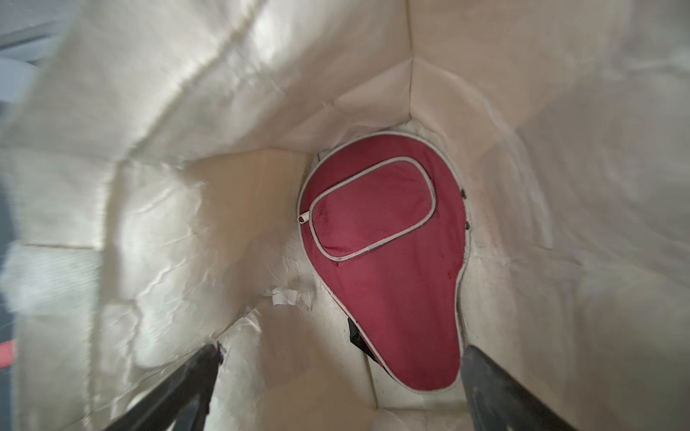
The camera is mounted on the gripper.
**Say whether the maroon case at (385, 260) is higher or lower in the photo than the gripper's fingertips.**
The maroon case at (385, 260) is higher in the photo.

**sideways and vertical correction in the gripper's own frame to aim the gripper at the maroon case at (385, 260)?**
The sideways and vertical offset from the gripper's axis to the maroon case at (385, 260) is 5.3cm to the right and 8.0cm down.

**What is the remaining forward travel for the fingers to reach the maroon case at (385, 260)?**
Moving straight along its axis, the tool tip reaches the level of the maroon case at (385, 260) after 16.7cm.

